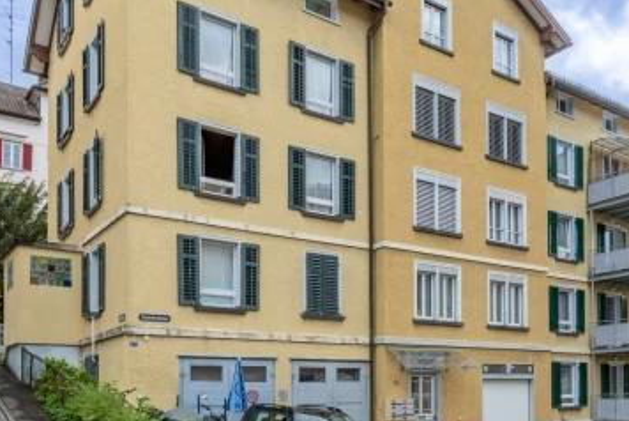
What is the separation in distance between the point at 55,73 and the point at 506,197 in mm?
15921

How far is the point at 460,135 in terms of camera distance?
24864 mm

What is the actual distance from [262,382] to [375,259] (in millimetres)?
5068

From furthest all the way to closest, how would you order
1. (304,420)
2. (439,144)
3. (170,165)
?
(439,144) > (170,165) > (304,420)

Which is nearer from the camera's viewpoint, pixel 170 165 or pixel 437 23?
pixel 170 165

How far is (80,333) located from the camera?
76.3 feet

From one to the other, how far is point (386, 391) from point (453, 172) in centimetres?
739

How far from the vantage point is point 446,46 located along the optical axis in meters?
25.3

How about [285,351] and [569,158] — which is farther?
[569,158]

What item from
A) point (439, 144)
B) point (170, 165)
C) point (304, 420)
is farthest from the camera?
point (439, 144)

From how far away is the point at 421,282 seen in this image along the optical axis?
76.7ft

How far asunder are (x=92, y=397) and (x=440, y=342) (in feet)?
36.8

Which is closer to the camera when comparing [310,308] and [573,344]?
[310,308]

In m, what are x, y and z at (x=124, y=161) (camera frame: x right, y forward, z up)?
(-4.46, 19.87, 1.09)

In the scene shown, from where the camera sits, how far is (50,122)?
97.9 ft

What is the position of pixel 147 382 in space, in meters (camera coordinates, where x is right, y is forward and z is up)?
(-3.90, 18.78, -4.11)

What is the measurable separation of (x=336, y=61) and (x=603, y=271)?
12804mm

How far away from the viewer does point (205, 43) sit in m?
21.5

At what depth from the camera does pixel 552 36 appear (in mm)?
28358

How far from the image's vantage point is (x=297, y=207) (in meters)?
21.8

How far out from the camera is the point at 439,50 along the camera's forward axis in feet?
81.8

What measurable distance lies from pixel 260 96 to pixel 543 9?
11.9 meters

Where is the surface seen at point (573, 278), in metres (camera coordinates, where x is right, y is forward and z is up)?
(9.60, 27.54, -2.47)
